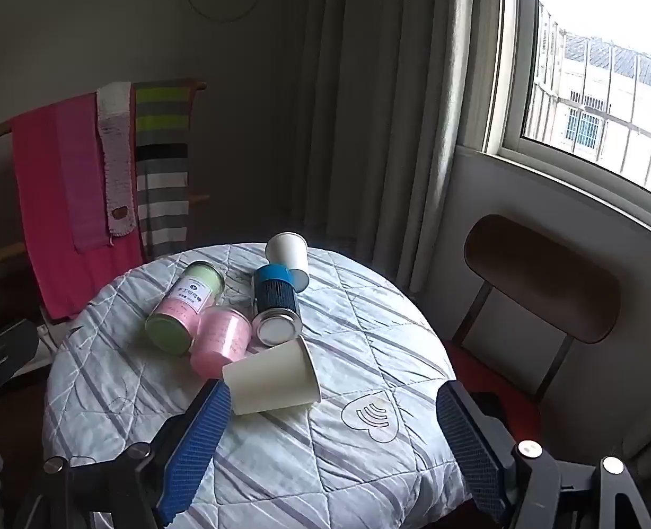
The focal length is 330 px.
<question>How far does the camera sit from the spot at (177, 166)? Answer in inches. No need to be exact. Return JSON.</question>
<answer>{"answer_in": 43}</answer>
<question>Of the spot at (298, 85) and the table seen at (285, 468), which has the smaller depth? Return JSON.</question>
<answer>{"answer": "table seen at (285, 468)"}</answer>
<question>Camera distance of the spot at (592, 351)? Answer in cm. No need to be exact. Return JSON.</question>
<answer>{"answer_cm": 57}</answer>
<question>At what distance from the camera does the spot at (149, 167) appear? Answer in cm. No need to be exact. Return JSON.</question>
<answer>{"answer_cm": 102}</answer>
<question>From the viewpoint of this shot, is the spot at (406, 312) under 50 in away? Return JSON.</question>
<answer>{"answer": true}</answer>
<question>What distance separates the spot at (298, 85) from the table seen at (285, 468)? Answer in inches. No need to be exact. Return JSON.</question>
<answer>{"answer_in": 57}</answer>
